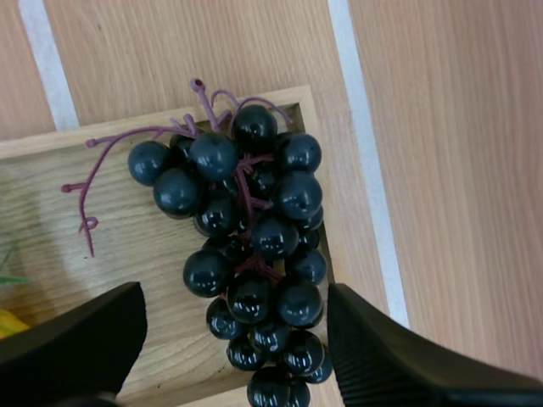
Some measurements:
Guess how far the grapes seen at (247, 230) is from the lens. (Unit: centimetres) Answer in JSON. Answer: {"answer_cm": 16.0}
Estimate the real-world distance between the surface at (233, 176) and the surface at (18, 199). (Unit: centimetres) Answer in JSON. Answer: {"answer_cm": 11.5}
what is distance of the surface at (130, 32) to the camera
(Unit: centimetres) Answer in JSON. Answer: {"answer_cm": 17.8}
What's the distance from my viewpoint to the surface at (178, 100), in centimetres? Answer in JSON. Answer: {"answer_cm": 18.5}
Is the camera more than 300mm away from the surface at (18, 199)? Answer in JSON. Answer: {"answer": false}
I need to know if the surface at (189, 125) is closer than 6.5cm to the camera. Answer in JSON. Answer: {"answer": false}
